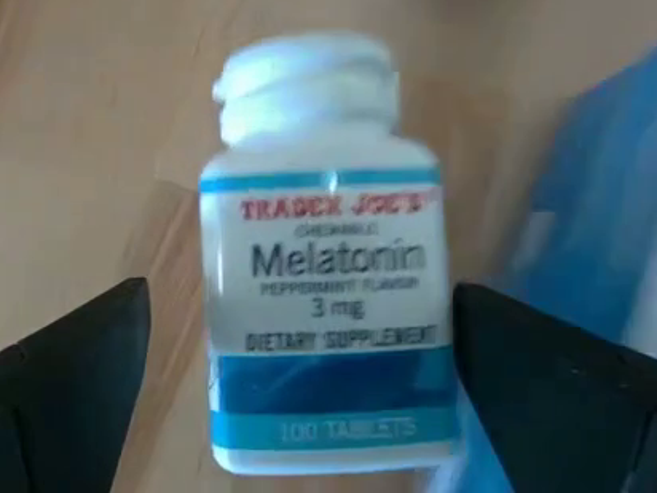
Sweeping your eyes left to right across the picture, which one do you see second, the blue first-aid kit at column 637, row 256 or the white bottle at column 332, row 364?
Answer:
The blue first-aid kit
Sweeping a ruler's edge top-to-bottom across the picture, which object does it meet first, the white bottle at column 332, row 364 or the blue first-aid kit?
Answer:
The blue first-aid kit
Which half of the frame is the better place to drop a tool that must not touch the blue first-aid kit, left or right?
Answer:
Left
